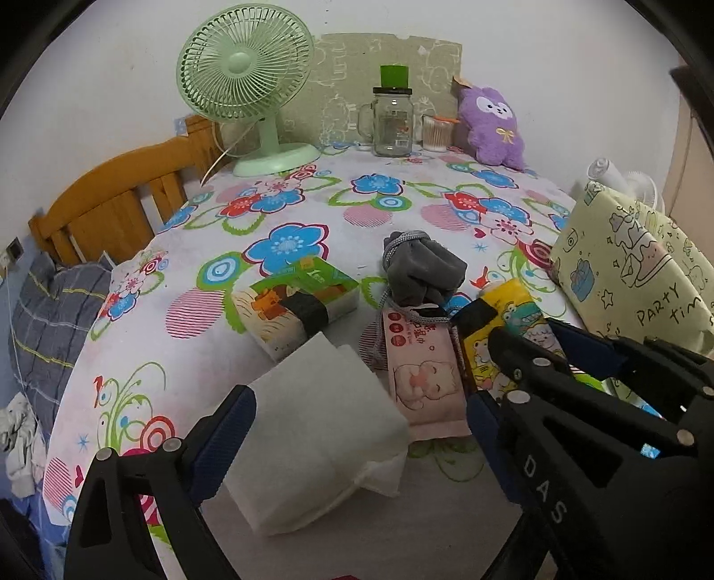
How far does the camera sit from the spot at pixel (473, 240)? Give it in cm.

25 cm.

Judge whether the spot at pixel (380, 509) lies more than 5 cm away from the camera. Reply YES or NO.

YES.

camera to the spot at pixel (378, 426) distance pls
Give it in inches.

4 in.

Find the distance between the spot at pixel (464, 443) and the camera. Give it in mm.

125 mm.

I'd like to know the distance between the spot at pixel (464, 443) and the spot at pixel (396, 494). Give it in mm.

45 mm.

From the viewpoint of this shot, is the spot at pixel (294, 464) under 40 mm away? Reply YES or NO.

NO.

